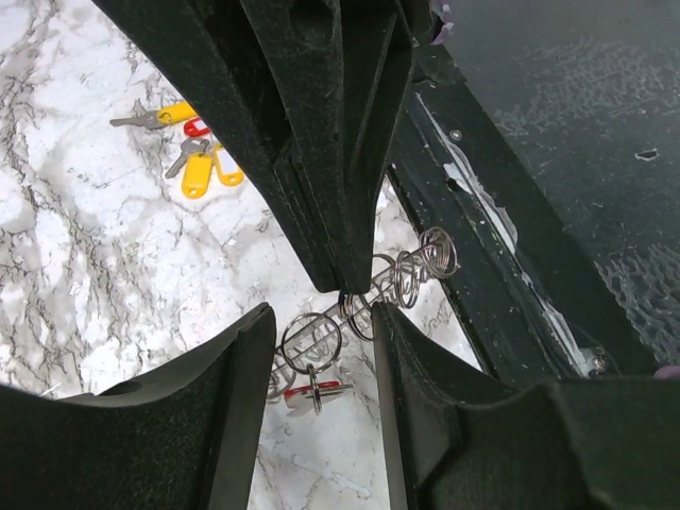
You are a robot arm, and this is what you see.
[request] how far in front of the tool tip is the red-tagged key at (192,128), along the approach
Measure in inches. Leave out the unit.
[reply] 10.8
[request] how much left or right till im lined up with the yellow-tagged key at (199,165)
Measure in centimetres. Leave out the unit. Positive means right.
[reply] -12.3
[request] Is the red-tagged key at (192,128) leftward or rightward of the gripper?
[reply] left
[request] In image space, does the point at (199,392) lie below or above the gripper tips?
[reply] below
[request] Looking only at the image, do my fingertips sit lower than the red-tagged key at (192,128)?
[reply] yes
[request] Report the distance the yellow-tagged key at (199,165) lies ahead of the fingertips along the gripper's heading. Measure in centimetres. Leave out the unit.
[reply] 22.9
